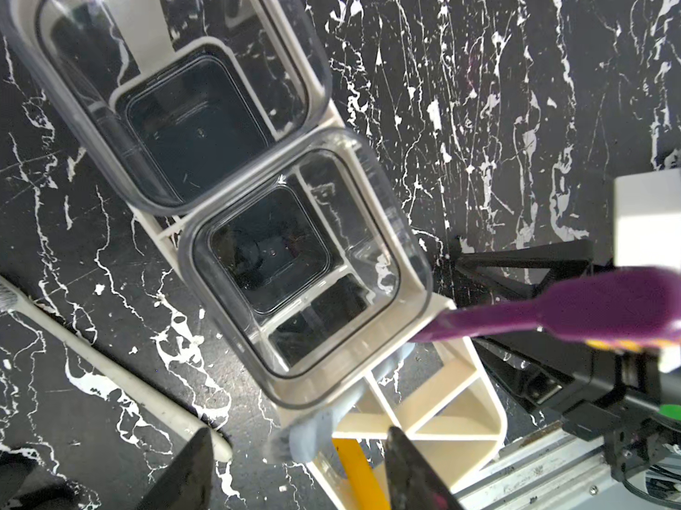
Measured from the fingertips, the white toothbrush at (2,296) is 0.182 m away.
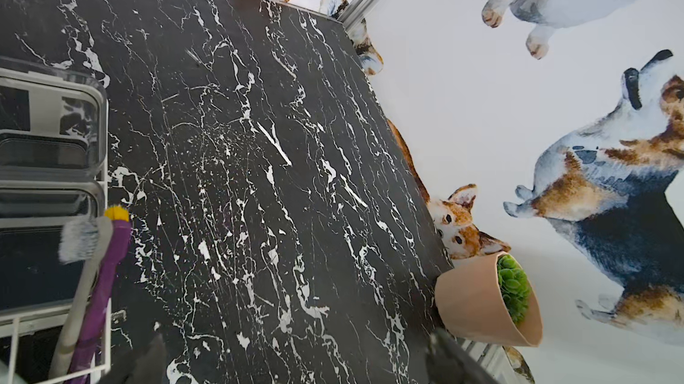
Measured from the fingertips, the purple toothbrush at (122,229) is 0.097 m away.
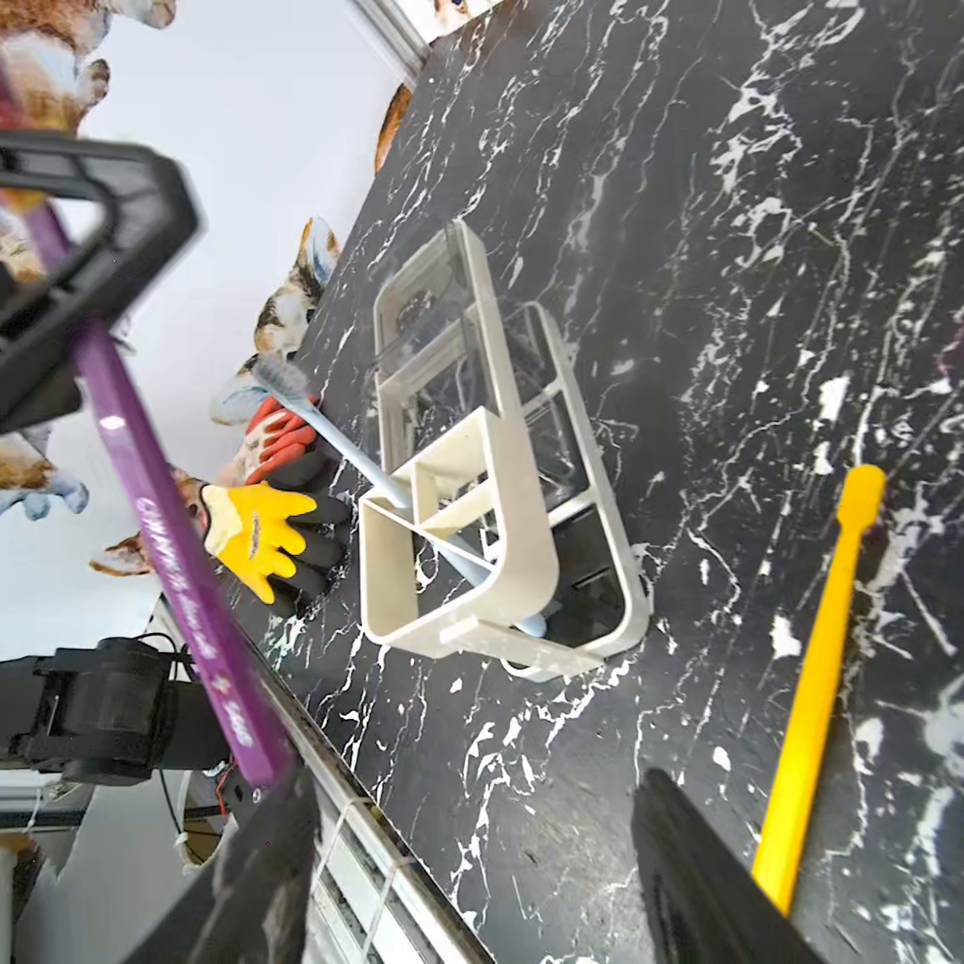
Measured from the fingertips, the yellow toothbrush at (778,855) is 0.163 m away.
